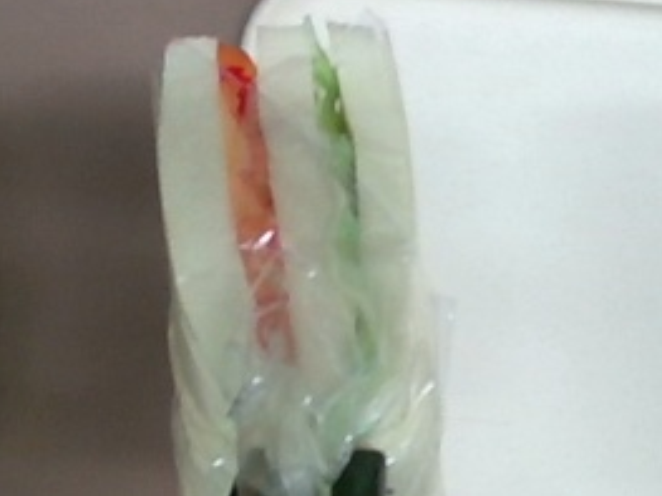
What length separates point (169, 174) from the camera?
0.160m

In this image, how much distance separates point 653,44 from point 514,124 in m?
0.062

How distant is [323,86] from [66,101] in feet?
0.773

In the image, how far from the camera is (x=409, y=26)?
14.25 inches

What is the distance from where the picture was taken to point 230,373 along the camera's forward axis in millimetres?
150

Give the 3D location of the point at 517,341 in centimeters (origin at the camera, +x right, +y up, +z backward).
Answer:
(7.6, -3.8, -39.7)

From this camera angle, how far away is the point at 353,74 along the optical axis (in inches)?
6.50

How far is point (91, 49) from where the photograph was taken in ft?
1.216

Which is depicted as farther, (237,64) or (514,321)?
(514,321)

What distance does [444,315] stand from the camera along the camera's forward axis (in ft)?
1.292

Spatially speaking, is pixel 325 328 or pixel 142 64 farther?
pixel 142 64

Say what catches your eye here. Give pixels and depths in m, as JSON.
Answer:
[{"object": "triangular white-bread sandwich", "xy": [290, 255], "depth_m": 0.155}]

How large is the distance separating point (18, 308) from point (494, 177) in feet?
0.638

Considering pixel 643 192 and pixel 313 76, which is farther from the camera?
pixel 643 192

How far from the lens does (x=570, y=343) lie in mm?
397

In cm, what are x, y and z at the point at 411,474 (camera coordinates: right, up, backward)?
(1.4, -3.8, -16.6)

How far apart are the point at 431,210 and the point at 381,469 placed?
9.31 inches

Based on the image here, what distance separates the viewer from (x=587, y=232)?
0.383m
